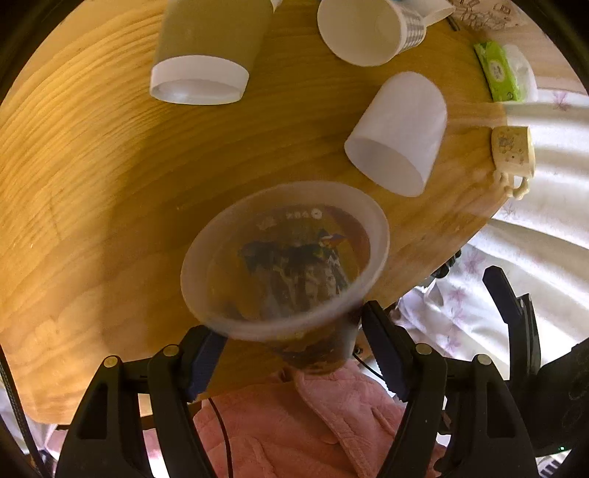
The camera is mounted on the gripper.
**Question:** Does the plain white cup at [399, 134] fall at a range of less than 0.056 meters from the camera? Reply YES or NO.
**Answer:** NO.

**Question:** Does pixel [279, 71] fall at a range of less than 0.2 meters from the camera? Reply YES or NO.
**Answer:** YES.

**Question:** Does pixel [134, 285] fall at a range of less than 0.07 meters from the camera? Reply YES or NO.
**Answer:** NO.

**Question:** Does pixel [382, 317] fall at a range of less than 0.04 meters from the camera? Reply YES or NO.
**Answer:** NO.

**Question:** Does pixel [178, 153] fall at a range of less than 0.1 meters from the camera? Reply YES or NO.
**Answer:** NO.

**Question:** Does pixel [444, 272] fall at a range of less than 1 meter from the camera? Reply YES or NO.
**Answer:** YES.

